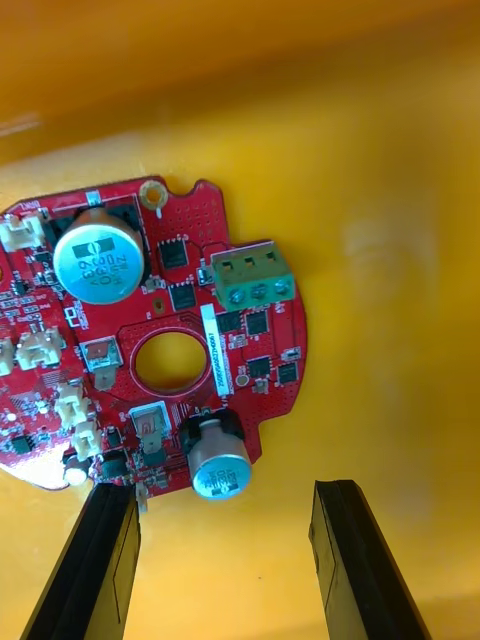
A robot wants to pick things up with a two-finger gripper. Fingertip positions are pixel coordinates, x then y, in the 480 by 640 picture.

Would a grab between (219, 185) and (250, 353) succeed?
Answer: Yes

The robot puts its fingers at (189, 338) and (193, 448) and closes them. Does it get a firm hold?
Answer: No

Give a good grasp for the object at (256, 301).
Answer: [[235, 207], [260, 330]]

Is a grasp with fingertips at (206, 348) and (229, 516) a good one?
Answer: Yes

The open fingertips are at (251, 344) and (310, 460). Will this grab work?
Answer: No

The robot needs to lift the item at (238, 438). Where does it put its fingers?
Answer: [[142, 459], [278, 432]]

